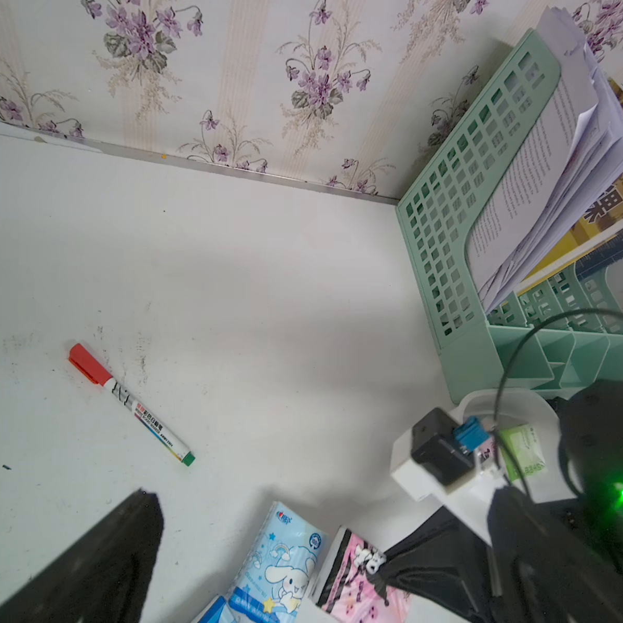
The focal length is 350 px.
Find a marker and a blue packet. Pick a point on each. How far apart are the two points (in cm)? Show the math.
Marker: pixel (82, 360), depth ≈ 30.8 cm
Blue packet: pixel (276, 574), depth ≈ 27.6 cm
Offset across the image ≈ 23.4 cm
Depth offset = 30.8 - 27.6 = 3.2 cm
Distance = √(offset across the image² + depth offset²) = √(23.4² + 3.2²) = 23.6 cm
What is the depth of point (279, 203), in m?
0.50
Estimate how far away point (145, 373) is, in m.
0.33
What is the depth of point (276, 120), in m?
0.49
